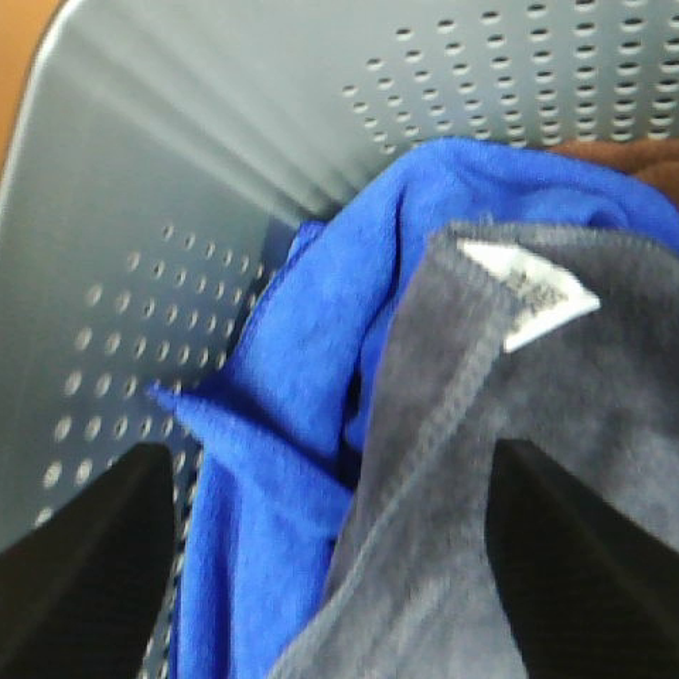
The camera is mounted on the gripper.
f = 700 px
How far forward of the tool tip is the white care label, along the tool axis? (in centimetres) Answer in JSON.
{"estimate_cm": 5.3}
In the tool frame, what's the up-or-down component of the offset to the white care label from the tool axis? (in centimetres) Answer in JSON. Use signs: + is down.
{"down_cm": -1.8}
By how much should the gripper move forward to bring its tips level with the grey perforated basket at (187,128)? (in centimetres) Answer in JSON.
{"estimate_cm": 8.8}
Operator question: how far should I jog the arm left/right and up/down to center on the grey perforated basket? (in centimetres) Answer in JSON. Positive means right and down.
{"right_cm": -3.6, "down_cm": -5.2}
does the blue cloth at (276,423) fall within 4 centimeters of gripper tips
Answer in JSON.
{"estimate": false}
